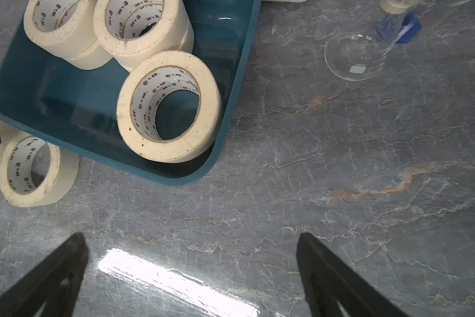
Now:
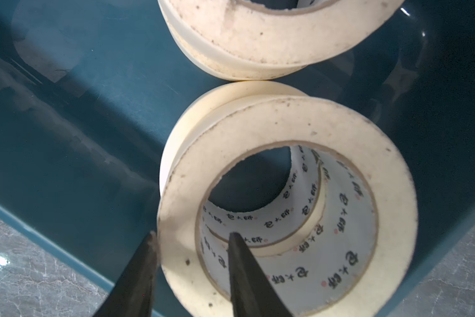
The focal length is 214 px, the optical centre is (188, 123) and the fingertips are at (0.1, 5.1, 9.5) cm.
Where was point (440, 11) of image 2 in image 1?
[238, 11]
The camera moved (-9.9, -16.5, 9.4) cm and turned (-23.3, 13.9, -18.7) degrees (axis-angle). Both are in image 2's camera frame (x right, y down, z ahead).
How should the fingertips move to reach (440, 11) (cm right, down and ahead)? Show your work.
Same point in image 1: (238, 11)
Lens distortion: small
Corrected for the turn = (238, 11) rotated by (23.3, -13.9, 18.7) degrees = (253, -101)
Shift in x = 253 - 440 = -187 px
Pixels from centre = 253 - 188 = 65 px
Depth = (focal length * move right - pixels from centre * move ahead) / shift = (214 * (-9.9) - 65 * 9.4) / (-187) = (-2118.6 - 611) / (-187) = -2729.6 / (-187) = 14.6 cm
Right of the camera ≈ 17.2 cm
Down from the camera ≈ -7.2 cm
Offset = (right, down, depth) - fingertips = (17.2, -7.2, 14.6) - (0.1, 5.1, 9.5) = (17.1, -12.3, 5.1) cm
Between the fingers? no
